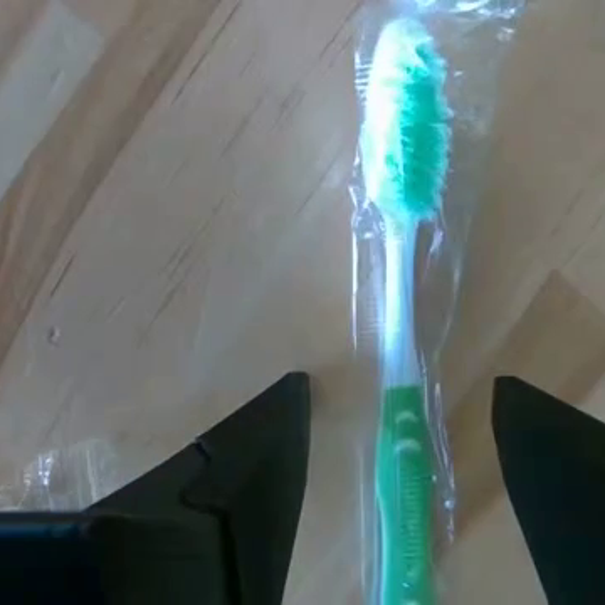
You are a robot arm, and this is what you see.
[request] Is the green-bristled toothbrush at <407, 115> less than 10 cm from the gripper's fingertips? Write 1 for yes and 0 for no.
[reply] 1
